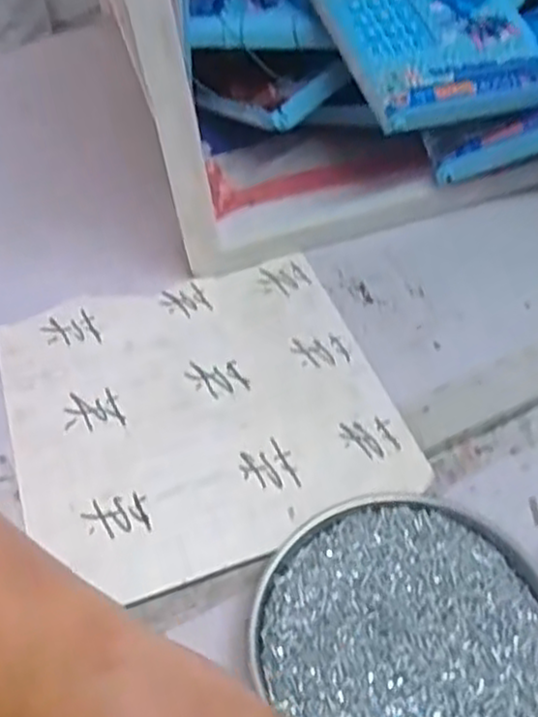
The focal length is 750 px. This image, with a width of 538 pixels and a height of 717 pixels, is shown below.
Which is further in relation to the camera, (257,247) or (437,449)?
(257,247)

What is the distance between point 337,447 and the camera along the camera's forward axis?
1.372ft

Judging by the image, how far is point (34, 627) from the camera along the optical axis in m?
0.262

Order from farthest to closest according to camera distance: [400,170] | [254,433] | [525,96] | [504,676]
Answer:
1. [400,170]
2. [525,96]
3. [254,433]
4. [504,676]

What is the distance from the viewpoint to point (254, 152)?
1.901ft

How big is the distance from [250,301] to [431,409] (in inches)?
5.67

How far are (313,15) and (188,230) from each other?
0.174 meters

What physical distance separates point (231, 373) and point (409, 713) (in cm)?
21.9

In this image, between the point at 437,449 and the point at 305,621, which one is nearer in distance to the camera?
the point at 305,621

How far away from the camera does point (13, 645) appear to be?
0.257 m

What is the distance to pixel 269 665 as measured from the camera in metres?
0.335

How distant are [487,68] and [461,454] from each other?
0.250m

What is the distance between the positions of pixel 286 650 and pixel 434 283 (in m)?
0.266

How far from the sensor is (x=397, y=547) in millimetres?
363

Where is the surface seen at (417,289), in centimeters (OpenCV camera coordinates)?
(9.9, -4.6, 49.8)

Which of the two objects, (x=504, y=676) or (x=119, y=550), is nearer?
(x=504, y=676)

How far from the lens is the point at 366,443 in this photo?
41.8 centimetres

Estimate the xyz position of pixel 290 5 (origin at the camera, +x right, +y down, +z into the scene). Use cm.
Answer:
(1.5, -24.7, 53.1)

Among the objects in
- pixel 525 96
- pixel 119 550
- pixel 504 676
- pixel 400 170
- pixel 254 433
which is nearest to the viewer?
pixel 504 676

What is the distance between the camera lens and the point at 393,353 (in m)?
0.465

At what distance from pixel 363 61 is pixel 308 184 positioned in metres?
0.100

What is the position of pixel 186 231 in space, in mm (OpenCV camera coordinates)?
(-55, -85, 508)

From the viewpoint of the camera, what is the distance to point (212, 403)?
44.8 cm
